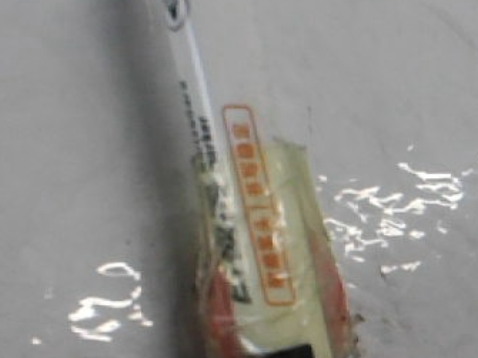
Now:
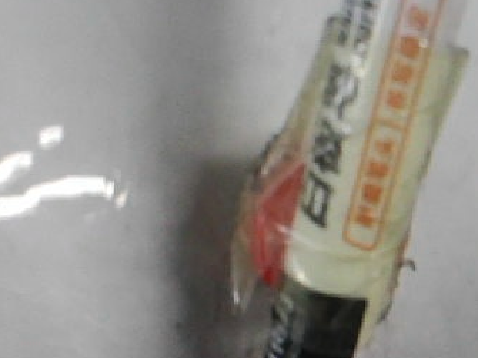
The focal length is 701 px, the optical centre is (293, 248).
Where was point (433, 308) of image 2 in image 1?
[427, 260]
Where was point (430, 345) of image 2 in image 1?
[435, 294]
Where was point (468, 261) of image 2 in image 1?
[448, 211]
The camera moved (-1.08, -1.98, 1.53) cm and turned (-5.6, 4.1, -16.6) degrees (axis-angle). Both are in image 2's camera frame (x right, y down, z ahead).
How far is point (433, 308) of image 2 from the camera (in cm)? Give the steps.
Same point in image 1: (427, 260)
Lens distortion: small
With the camera's turn undone = (427, 260) rotated by (5.6, -4.1, 16.6) degrees = (377, 223)
Disparity in y = 223 - 308 = -85 px
Pixels from centre = 223 - 248 = -25 px
Depth = (focal length * move down - pixels from centre * move ahead) / disparity = (701 * (-1.98) - (-25) * 1.53) / (-85) = (-1387.98 - (-38.25)) / (-85) = -1349.73 / (-85) = 15.9 cm
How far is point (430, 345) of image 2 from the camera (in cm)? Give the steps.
Same point in image 1: (435, 294)
Lens distortion: small
With the camera's turn undone = (435, 294) rotated by (5.6, -4.1, 16.6) degrees = (375, 257)
Disparity in y = 257 - 345 = -88 px
Pixels from centre = 257 - 248 = 9 px
Depth = (focal length * move down - pixels from centre * move ahead) / disparity = (701 * (-1.98) - 9 * 1.53) / (-88) = (-1387.98 - 13.77) / (-88) = -1401.75 / (-88) = 15.9 cm
